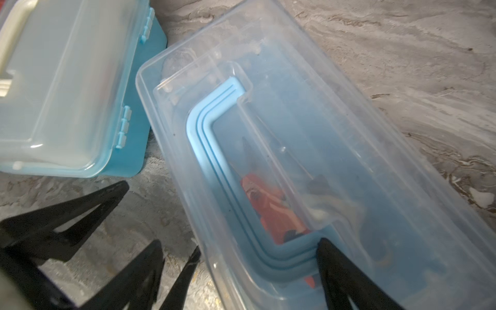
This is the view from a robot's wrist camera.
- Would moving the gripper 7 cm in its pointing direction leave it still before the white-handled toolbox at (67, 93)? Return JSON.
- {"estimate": true}
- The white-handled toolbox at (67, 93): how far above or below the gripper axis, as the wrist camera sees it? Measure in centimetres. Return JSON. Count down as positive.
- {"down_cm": -6.0}
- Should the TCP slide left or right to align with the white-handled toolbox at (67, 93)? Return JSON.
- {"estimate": "left"}
